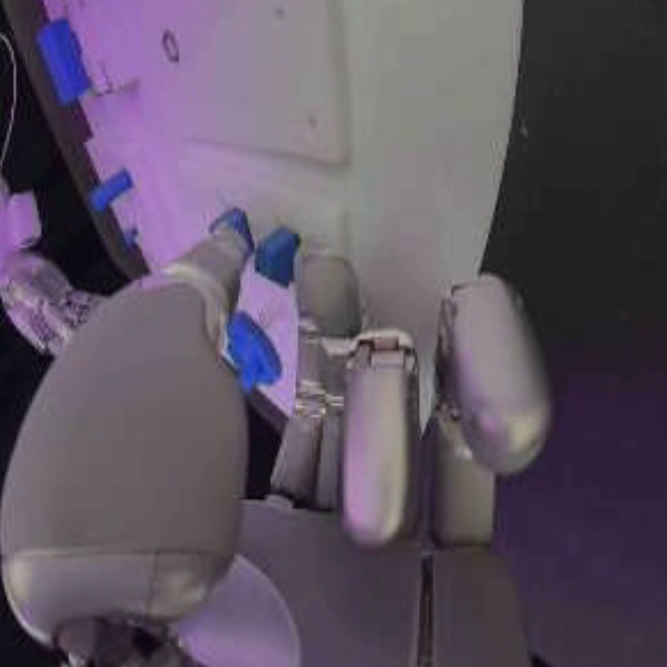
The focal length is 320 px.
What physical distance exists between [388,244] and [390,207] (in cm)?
1.3

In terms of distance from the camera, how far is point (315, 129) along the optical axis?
0.099 meters

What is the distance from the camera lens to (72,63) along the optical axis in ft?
0.500

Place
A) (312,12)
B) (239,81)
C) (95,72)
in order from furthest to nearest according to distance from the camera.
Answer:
(95,72), (239,81), (312,12)

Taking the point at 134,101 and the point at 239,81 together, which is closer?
the point at 239,81

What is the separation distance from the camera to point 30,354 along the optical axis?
82.4 centimetres

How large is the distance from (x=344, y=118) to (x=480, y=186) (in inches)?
1.81

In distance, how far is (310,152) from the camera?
0.105 metres

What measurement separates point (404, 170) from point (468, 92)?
2.9 cm

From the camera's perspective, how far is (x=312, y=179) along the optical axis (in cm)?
11.9

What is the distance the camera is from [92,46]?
12.2cm

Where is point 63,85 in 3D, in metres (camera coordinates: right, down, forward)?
(-0.216, -0.174, 0.158)

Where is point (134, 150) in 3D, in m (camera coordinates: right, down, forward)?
(-0.157, -0.123, 0.198)

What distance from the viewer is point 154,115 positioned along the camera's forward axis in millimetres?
155

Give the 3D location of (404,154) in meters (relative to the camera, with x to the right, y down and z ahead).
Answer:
(0.024, -0.045, 0.093)

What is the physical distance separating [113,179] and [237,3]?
7.67 inches

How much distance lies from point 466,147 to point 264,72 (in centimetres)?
7.1

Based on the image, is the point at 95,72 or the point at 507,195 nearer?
the point at 507,195

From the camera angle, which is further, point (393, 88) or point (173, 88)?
point (173, 88)

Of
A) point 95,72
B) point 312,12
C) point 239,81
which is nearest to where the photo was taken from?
point 312,12

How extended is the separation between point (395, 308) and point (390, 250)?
0.89 inches

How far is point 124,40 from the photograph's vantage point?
115mm

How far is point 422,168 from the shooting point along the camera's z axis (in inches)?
3.62
